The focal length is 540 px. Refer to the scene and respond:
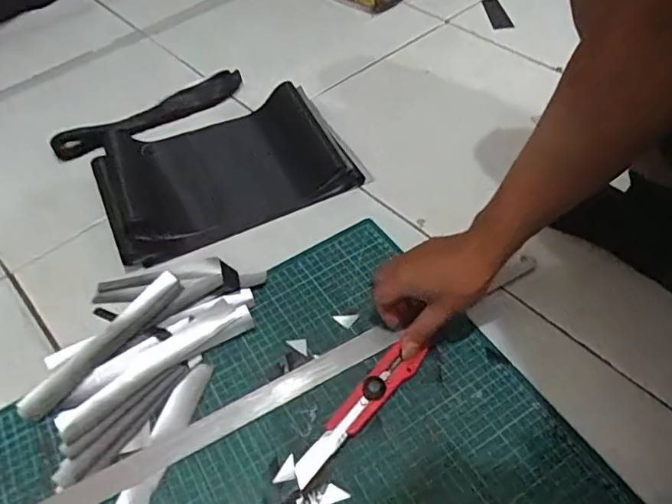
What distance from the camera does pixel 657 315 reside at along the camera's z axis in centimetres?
56.5

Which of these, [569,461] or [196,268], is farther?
[196,268]

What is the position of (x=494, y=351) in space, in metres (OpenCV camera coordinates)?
(0.160, 0.101, 0.546)

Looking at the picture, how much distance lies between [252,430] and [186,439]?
61mm

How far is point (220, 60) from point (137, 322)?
2.274ft

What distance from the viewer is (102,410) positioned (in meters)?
0.531

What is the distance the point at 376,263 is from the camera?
2.049ft

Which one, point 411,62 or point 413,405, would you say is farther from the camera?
point 411,62

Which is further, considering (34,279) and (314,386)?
(34,279)

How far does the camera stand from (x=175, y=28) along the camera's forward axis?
1.030 metres

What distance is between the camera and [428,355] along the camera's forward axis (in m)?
0.544

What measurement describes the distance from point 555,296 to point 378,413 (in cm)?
24.3

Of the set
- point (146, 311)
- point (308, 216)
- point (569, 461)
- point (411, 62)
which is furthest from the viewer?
point (411, 62)

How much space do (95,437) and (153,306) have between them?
0.152 meters

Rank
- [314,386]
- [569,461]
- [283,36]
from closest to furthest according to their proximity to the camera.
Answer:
1. [569,461]
2. [314,386]
3. [283,36]

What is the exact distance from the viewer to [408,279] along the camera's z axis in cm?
50.1

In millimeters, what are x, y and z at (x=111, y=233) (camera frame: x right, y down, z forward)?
(-279, -23, 674)

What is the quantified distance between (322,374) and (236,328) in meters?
0.107

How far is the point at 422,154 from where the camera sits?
78.2cm

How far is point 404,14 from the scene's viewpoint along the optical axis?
39.97 inches

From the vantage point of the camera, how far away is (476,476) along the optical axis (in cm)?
47.2

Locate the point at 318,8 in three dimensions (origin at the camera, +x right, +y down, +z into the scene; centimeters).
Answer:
(-3.6, -48.7, 108.5)

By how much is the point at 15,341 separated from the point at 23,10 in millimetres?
788
